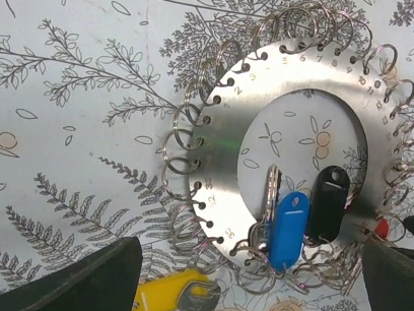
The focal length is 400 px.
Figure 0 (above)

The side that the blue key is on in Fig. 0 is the right.
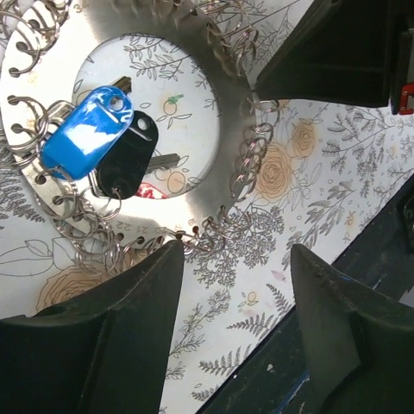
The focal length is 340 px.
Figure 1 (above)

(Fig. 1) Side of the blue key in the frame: left.
